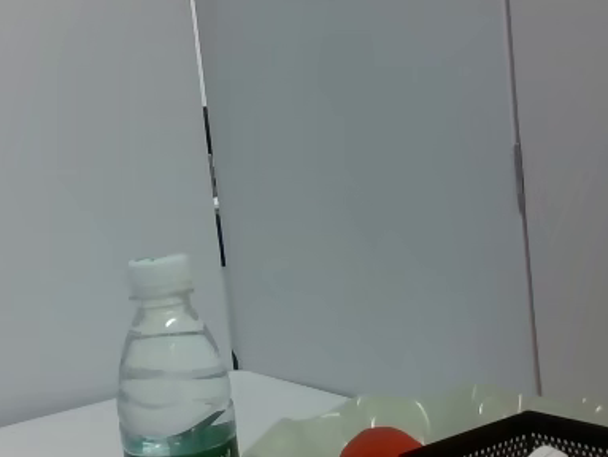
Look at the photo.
Distance, the plain pale grey panelled wall located at (354,102) to pixel (250,51) (inches)? Reply in plain English.
=> Estimated: 6.4 inches.
I want to know how far pixel (257,7) is from the camera. I need it in inches. Reply in plain English.
=> I'd estimate 35.3 inches.
What is the true 3D distance from pixel (215,302) to pixel (367,357) (inches)? Reply in plain English.
=> About 9.2 inches apart.
